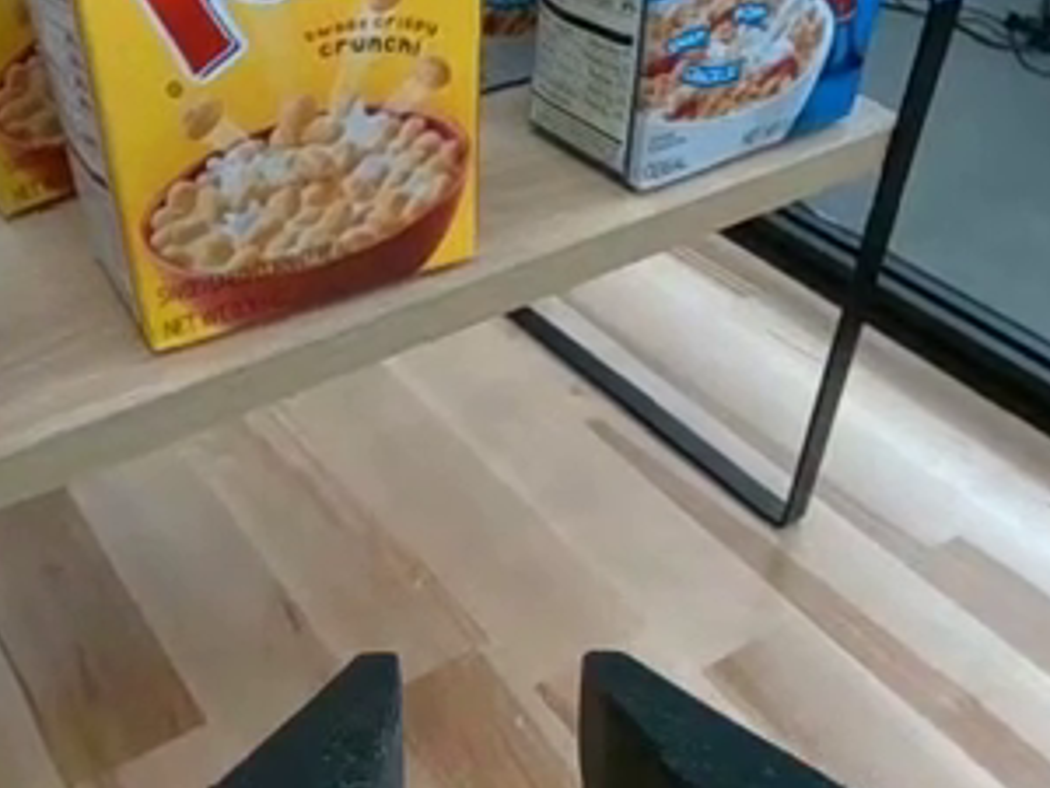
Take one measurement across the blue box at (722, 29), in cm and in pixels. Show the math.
Real size ≈ 7.9 cm
Edges: (540, 29), (869, 29)
Size in the image = 869 - 540 = 329 px
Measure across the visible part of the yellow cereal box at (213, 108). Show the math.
Real size ≈ 7.5 cm
Edges: (64, 108), (474, 108)
Size in the image = 474 - 64 = 410 px
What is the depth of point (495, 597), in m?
0.37
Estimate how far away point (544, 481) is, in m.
0.41
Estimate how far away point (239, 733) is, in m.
0.33
